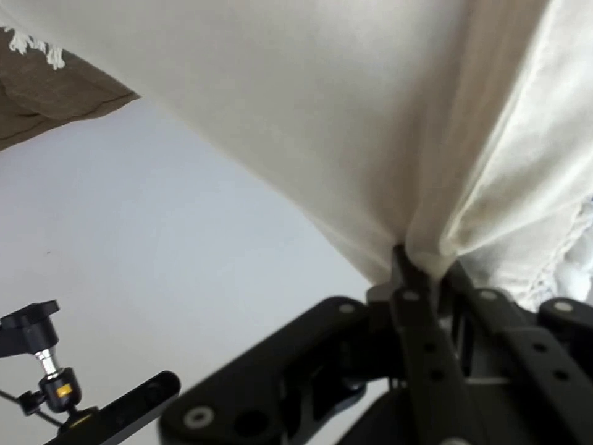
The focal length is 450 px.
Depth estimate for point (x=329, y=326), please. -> Approximately 11.1 cm.
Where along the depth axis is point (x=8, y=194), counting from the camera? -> Approximately 129.2 cm.
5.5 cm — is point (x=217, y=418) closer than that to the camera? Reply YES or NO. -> NO.
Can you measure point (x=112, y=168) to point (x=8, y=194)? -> Approximately 34.9 cm.
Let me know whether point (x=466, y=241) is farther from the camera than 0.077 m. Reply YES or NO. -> YES.
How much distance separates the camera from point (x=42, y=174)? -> Approximately 124.0 cm.
